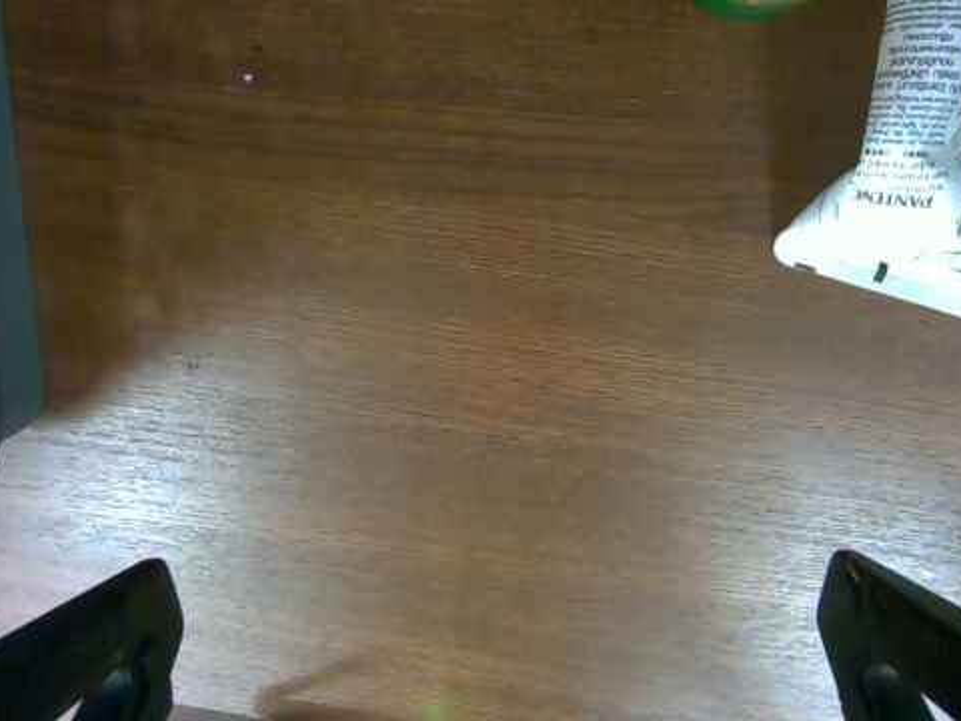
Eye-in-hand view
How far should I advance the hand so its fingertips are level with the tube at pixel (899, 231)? 132 millimetres.
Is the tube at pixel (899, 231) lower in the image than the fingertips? No.
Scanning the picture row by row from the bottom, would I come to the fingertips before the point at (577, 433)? Yes.
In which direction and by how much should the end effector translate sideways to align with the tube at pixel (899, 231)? It's 126 millimetres right.
